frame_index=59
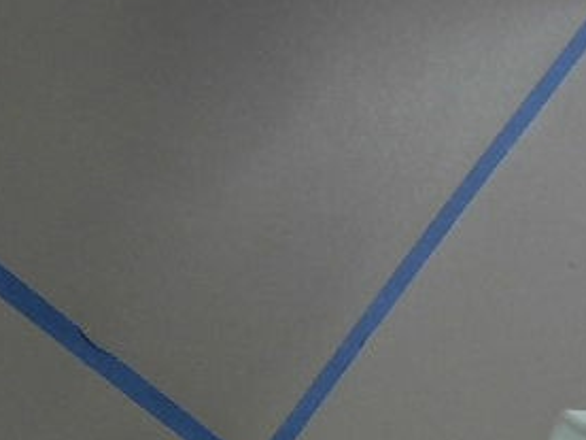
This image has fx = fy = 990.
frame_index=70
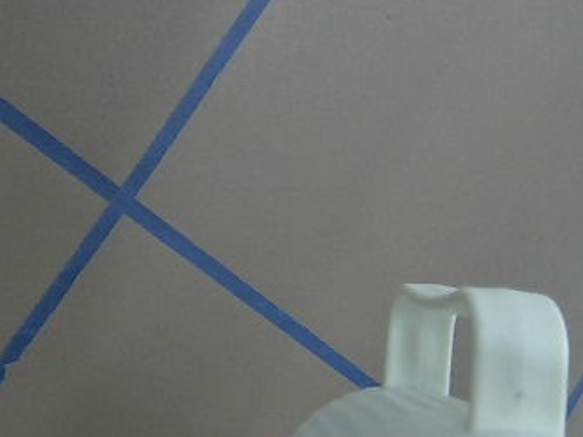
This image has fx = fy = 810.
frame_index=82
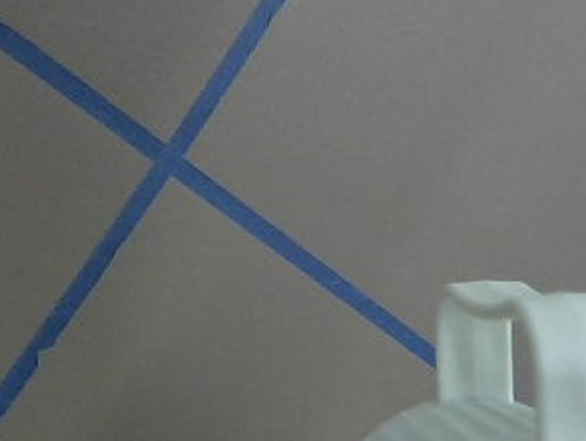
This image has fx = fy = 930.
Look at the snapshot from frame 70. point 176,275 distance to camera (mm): 447
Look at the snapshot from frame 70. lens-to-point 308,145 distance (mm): 479
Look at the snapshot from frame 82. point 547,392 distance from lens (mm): 194
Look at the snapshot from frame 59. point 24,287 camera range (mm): 398
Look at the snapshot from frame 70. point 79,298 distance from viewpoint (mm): 418
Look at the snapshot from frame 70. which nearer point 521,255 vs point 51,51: point 51,51
